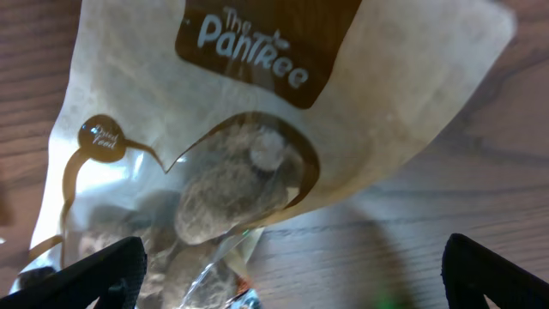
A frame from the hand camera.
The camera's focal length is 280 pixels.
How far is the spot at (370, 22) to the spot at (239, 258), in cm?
I'd say 11.3 centimeters.
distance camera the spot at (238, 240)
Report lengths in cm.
Roughly 11.9 centimeters from the viewpoint.
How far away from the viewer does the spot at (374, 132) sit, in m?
Around 0.102 meters.
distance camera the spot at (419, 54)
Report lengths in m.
Depth: 0.086 meters.
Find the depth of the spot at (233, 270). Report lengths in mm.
125 millimeters.
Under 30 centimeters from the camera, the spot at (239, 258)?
yes
